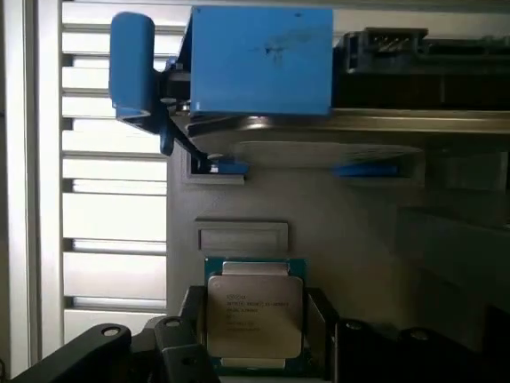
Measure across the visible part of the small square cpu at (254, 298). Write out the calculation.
Real size ≈ 4.4 cm
Endpoints: (253, 369), (255, 259)
Size in pixels = √((255 - 253)² + (369 - 259)²) = 110 px
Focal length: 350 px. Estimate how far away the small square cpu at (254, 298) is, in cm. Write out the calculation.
Depth = focal length × real size / size in pixels = 350 × 4.4 / 110 = 14.0 cm
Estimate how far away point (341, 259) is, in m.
0.220
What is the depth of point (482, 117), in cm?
7.0
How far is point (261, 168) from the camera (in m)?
0.217
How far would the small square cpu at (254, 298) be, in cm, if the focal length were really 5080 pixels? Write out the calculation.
Depth = focal length × real size / size in pixels = 5080 × 4.4 / 110 = 203.2 cm
